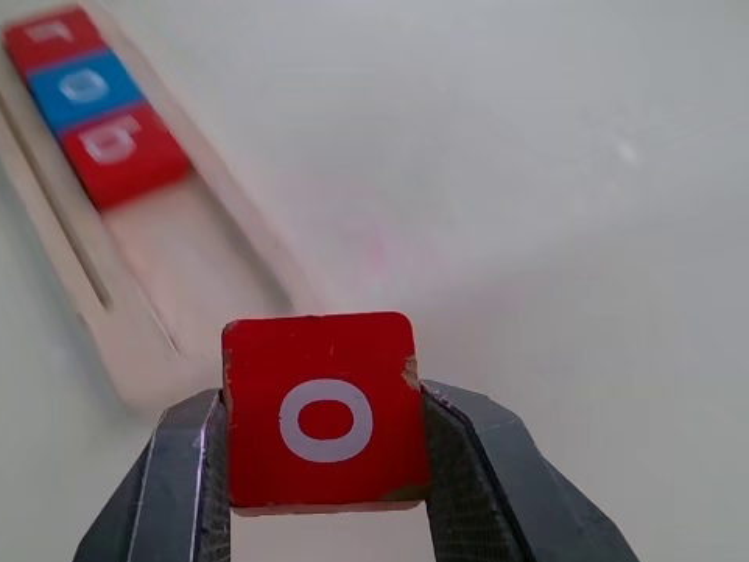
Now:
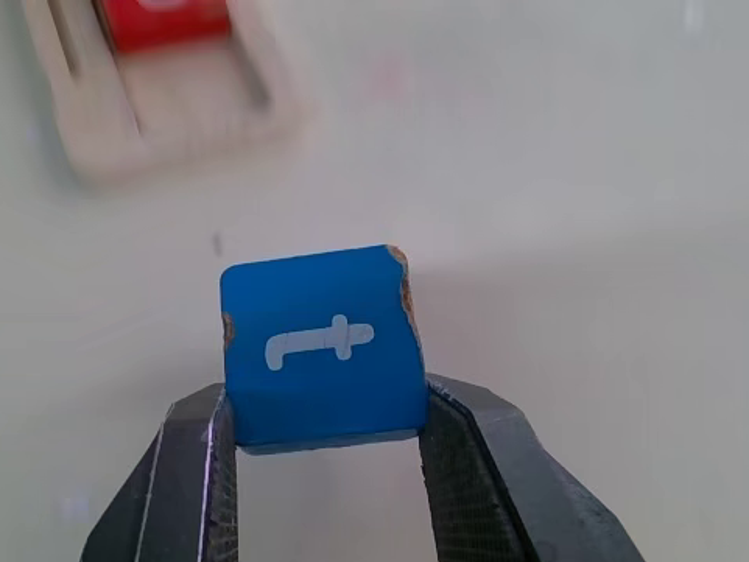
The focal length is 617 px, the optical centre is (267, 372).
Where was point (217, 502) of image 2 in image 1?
on the gripper
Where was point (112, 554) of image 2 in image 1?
on the gripper
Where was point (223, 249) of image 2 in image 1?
hidden
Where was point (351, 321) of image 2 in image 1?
moved
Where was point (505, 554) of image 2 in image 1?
on the gripper
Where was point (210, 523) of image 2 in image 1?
on the gripper
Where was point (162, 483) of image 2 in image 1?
on the gripper
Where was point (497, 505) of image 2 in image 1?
on the gripper
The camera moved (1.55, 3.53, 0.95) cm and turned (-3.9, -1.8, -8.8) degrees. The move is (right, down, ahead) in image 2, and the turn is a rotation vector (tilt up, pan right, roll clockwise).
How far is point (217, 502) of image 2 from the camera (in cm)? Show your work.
Same point in image 1: it moves with the camera, so can't triangulate
Depth ≈ 7.1 cm
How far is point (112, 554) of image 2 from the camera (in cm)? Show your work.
Same point in image 1: it moves with the camera, so can't triangulate
Depth ≈ 6.3 cm
